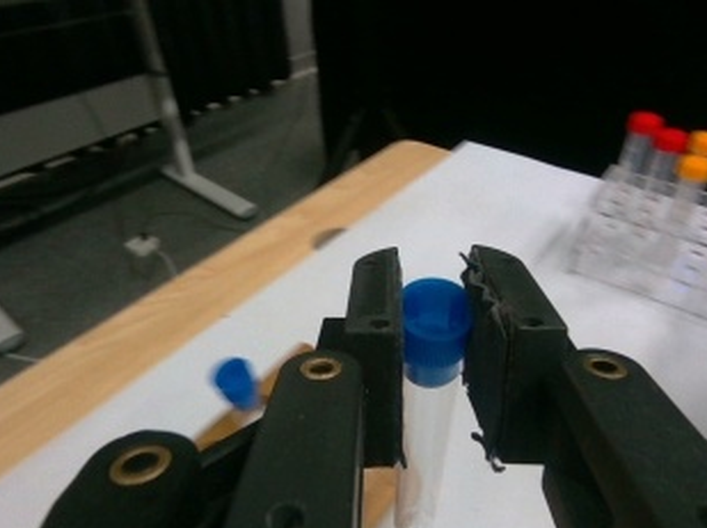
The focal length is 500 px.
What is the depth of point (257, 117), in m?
2.28
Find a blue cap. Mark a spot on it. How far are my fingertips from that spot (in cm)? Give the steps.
Where the fingertips would meet: pixel (429, 308), depth ≈ 11.4 cm
Blue cap: pixel (435, 298), depth ≈ 10.0 cm
Ahead = object depth - fingertip depth = 10.0 - 11.4 = -1.4 cm
Right of the fingertips ≈ 0.0 cm
Down from the fingertips ≈ -0.3 cm
Straight-line distance = sqrt(ahead^2 + right^2 + down^2) = sqrt((-1.4)^2 + 0.0^2 + (-0.3)^2) = 1.4 cm
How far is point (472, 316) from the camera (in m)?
0.09
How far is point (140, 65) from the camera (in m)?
1.91
